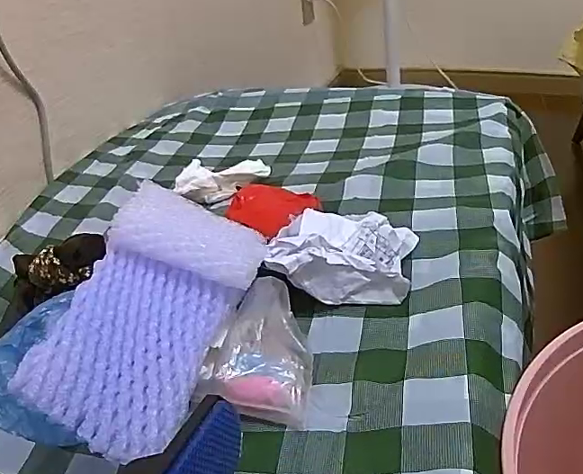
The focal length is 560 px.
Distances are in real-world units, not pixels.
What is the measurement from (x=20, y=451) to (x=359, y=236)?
9.80 inches

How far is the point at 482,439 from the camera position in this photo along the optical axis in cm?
23.4

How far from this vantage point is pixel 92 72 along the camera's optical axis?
2.073 ft

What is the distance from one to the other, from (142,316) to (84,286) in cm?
3.7

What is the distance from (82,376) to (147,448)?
0.043 meters

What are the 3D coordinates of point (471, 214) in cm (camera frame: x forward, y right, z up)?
(38.7, 13.0, 1.7)

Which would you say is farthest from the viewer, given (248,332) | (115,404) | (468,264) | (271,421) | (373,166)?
(373,166)

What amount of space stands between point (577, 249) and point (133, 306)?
0.895 meters

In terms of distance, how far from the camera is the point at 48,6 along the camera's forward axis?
0.536m

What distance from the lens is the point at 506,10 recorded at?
1442 millimetres

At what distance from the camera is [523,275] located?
355 mm

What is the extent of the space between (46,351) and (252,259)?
126 millimetres

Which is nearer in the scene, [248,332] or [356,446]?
[356,446]

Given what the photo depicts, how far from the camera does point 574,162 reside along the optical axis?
1.208m

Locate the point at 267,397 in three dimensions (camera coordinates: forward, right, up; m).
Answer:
(0.270, -0.014, -0.079)

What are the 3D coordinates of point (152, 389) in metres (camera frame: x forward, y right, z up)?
(0.242, -0.066, -0.067)

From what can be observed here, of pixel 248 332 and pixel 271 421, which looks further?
pixel 248 332

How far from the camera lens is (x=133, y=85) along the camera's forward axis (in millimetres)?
719

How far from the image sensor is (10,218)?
0.524m

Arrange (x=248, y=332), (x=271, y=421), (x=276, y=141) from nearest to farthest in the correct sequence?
1. (x=271, y=421)
2. (x=248, y=332)
3. (x=276, y=141)

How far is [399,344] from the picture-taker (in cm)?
30.0

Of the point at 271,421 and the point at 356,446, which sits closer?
the point at 356,446

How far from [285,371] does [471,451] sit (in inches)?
3.99
